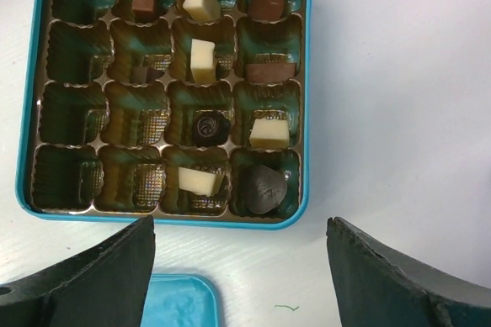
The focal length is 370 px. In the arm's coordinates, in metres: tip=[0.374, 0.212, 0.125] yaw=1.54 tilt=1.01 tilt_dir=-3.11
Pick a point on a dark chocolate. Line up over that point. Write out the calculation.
Dark chocolate: at (264, 182)
Where the gripper would land: (250, 225)
Error right in the picture ≈ 0.006 m
Error up in the picture ≈ 0.028 m
Picture right, in the arm's axes = (cos(yaw), sin(yaw)) = (cos(1.54), sin(1.54)) = (0.031, 1.000)
Picture up, in the arm's axes = (-sin(yaw), cos(yaw)) = (-1.000, 0.031)
Move = error right · picture right + error up · picture up = 0.006 · (0.031, 1.000) + 0.028 · (-1.000, 0.031) = (-0.028, 0.007) m
Goal = tip + move = (0.374, 0.212) + (-0.028, 0.007) = (0.346, 0.219) m
Distance to move = √((-0.028)² + 0.007²) = 0.029 m
Lined up to begin with (within 0.02 m)? 0.029 ≥ 0.02, so no
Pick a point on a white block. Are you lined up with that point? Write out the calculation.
White block: at (201, 5)
Where the gripper would land: (250, 225)
Error right in the picture ≈ -0.035 m
Error up in the picture ≈ 0.148 m
Picture right, in the arm's axes = (cos(yaw), sin(yaw)) = (cos(1.54), sin(1.54)) = (0.031, 1.000)
Picture up, in the arm's axes = (-sin(yaw), cos(yaw)) = (-1.000, 0.031)
Move = error right · picture right + error up · picture up = -0.035 · (0.031, 1.000) + 0.148 · (-1.000, 0.031) = (-0.149, -0.030) m
Goal = tip + move = (0.374, 0.212) + (-0.149, -0.030) = (0.225, 0.182) m
Distance to move = √((-0.149)² + (-0.030)²) = 0.152 m
Lined up (within 0.02 m)? 0.152 ≥ 0.02, so no
